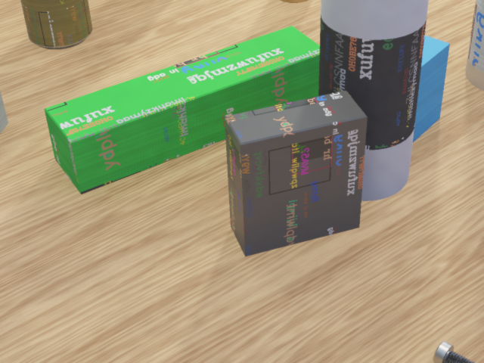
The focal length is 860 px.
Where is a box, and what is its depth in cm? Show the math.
Position in the image: (295, 171)
Edges: (228, 187), (364, 158)
Span in the image = √((364 - 228)² + (187 - 158)²) = 139 px
Real span ≈ 7.9 cm
Distance = focal length × real span / span in the image = 860 × 7.9 / 139 = 48.9 cm
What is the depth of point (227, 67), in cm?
58.8
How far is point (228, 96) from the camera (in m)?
0.574
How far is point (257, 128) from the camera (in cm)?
46.1
